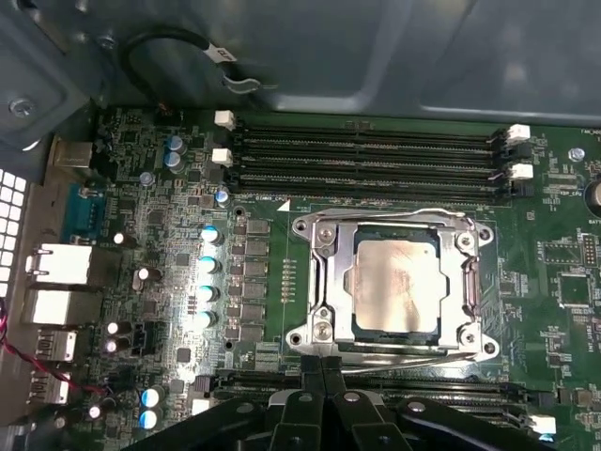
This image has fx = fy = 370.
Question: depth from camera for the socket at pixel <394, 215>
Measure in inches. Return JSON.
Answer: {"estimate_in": 7}

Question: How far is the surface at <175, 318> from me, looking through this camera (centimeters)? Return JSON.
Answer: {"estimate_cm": 18}

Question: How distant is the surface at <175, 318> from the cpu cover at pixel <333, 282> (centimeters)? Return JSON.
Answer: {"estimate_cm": 8}

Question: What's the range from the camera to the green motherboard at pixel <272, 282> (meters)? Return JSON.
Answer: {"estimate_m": 0.18}

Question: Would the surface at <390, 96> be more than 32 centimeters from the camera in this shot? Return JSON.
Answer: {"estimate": false}

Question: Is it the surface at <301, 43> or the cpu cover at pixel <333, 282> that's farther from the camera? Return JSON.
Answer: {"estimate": "cpu cover at pixel <333, 282>"}

